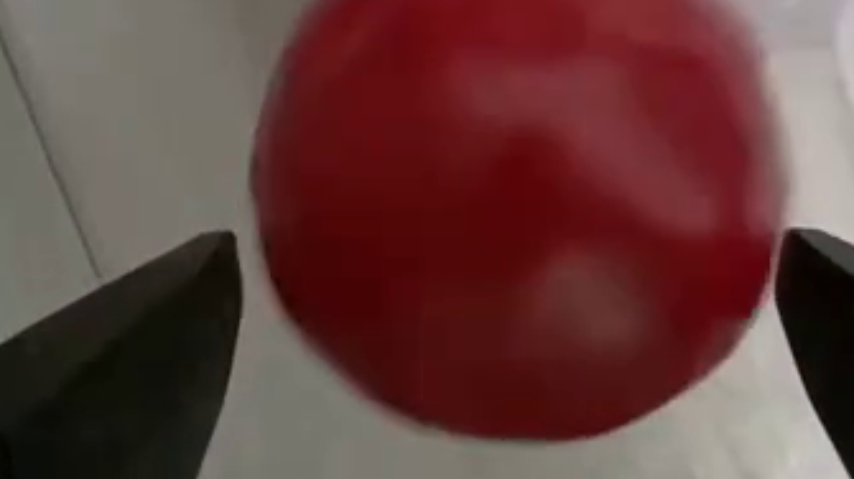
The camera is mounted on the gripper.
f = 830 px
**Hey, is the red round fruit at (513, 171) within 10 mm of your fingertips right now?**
no

